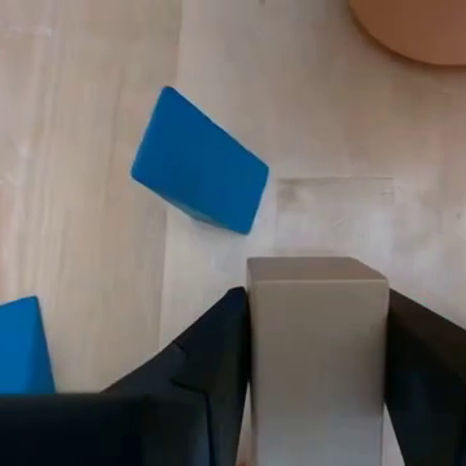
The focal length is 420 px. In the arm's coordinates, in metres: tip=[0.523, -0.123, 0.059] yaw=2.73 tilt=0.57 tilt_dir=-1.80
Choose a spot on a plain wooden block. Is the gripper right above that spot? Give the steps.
Plain wooden block: pixel (317, 339)
Spot straight below the gripper: (308, 305)
Offset right in the image ≈ 0.002 m
Offset up in the image ≈ -0.008 m
Image right, in the arm's axes = (cos(yaw), sin(yaw)) = (cos(2.73), sin(2.73)) = (-0.916, 0.400)
Image up, in the arm's axes = (-sin(yaw), cos(yaw)) = (-0.400, -0.916)
Move = offset right × image right + offset up × image up = 0.002 × (-0.916, 0.400) + (-0.008) × (-0.400, -0.916) = (0.001, 0.008) m
New position = tip + move = (0.523, -0.123) + (0.001, 0.008) = (0.524, -0.115) m
Distance to move = √(0.001² + 0.008²) = 0.008 m
Lined up (within 0.02 m)? 0.008 < 0.02, so yes
